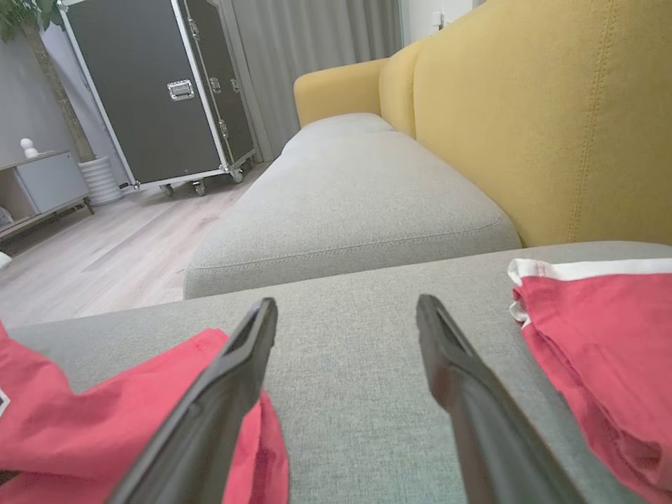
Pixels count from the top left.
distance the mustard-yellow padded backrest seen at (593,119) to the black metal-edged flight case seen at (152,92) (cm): 254
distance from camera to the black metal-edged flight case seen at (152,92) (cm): 229
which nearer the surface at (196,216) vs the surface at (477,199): surface at (477,199)
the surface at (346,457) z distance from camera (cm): 16
